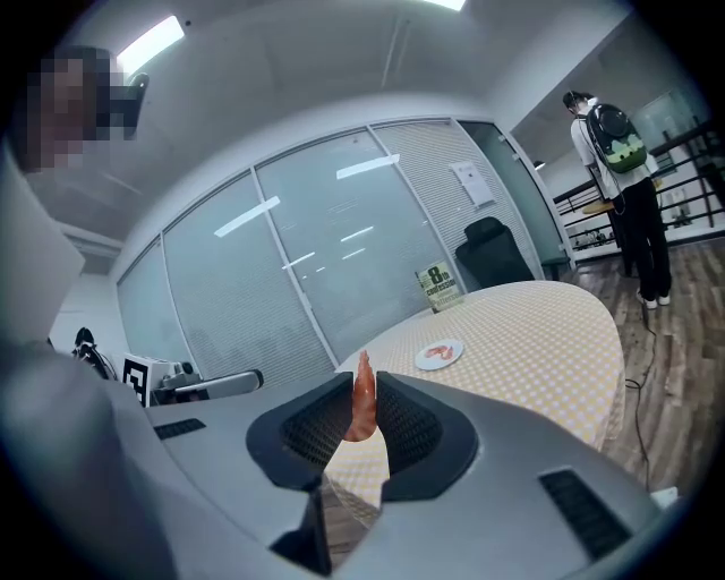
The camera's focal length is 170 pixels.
How far is the plate at column 438, row 355 from where the picture was taken?
Answer:
Approx. 0.476 m.
What's the camera's distance to the black office chair at column 489, row 253?
Answer:
Approx. 1.102 m.
From the camera, how far is the spot at column 510, row 374?
Answer:
Approx. 0.260 m.
